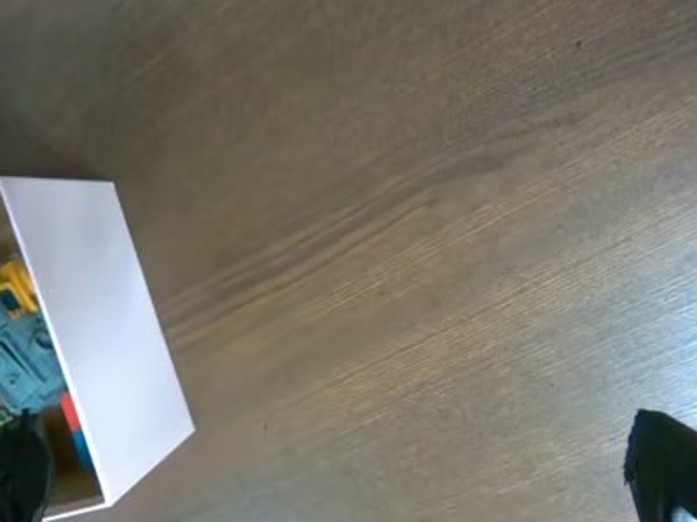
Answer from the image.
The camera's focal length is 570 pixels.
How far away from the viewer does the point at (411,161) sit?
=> 35 cm
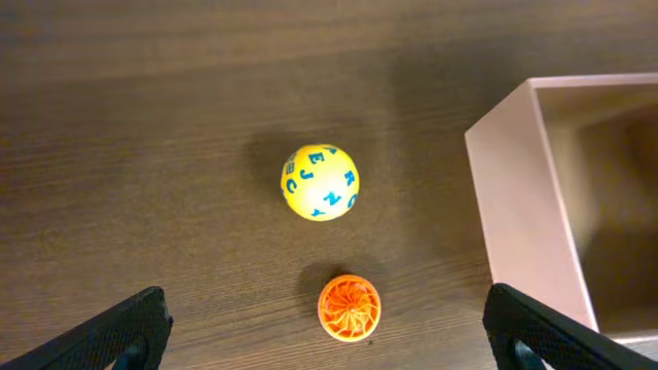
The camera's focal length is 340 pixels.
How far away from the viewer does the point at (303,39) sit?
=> 36 cm
